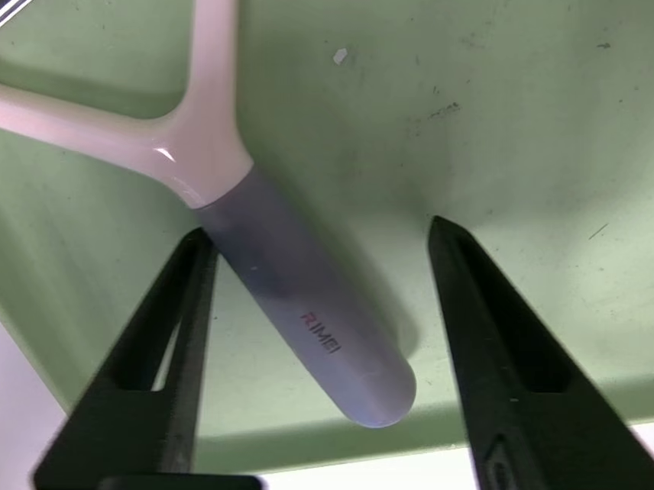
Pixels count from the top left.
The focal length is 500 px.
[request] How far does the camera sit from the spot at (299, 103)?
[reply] Roughly 10.2 cm
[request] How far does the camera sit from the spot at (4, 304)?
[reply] Roughly 11.2 cm
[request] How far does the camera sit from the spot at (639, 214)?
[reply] Roughly 12.3 cm
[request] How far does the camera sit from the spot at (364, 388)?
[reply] Roughly 12.6 cm
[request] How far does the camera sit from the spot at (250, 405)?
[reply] Roughly 15.3 cm
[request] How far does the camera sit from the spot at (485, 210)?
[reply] Roughly 12.0 cm
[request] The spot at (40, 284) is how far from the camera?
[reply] Roughly 12.0 cm
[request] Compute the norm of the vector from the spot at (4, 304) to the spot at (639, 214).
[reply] Roughly 15.3 cm
